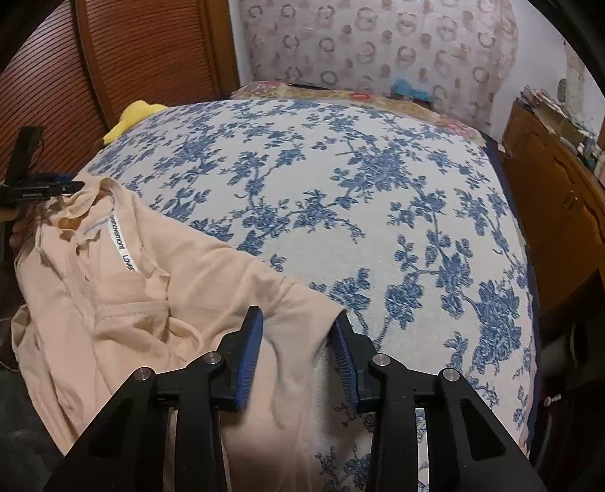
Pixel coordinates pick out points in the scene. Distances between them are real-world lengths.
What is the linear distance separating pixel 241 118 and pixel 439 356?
370 millimetres

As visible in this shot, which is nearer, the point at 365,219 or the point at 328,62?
the point at 365,219

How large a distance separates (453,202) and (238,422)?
0.758 feet

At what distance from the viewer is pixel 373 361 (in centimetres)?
7.3

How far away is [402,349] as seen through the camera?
0.116 meters

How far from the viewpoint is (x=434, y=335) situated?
0.388ft

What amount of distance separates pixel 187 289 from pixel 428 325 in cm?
14.4

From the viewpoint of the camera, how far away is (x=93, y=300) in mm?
111

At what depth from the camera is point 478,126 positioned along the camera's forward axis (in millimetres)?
1360

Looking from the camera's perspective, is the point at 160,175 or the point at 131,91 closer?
the point at 160,175

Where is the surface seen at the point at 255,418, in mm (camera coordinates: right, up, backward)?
(-20, -76, -83)

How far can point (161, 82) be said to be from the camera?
2.577ft

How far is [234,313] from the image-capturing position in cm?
11.8

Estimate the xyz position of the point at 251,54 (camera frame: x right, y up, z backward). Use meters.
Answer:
(-0.465, 1.828, -1.691)

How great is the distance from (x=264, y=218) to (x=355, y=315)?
99 mm

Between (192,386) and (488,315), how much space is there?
172 millimetres

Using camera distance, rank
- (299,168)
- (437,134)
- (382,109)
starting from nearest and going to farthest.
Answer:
(299,168), (437,134), (382,109)

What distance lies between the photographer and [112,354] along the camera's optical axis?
92mm

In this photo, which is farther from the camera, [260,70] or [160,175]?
[260,70]

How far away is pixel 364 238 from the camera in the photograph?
165 mm

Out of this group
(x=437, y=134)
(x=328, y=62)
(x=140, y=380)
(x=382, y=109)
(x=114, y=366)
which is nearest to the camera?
(x=140, y=380)

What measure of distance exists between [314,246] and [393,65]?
201.6 centimetres

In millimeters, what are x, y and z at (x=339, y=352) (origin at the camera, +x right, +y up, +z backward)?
(16, -45, -93)
